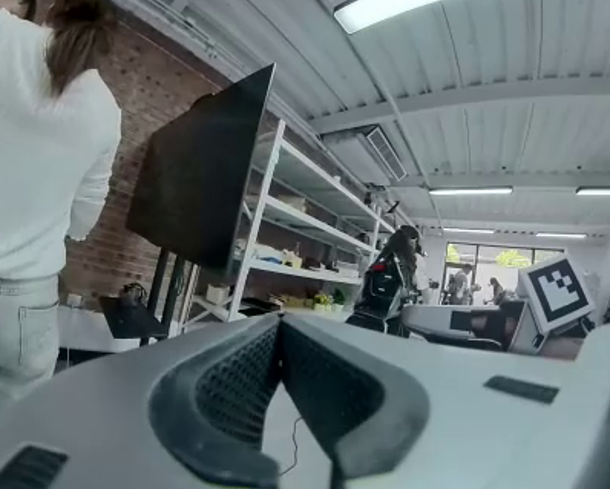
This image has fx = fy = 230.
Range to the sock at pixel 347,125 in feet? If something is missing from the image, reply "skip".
skip
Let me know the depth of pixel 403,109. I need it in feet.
roughly 6.5 ft
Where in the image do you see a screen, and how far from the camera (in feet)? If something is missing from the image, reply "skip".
206,163, 2.4 ft
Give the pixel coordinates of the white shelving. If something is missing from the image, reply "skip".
313,221
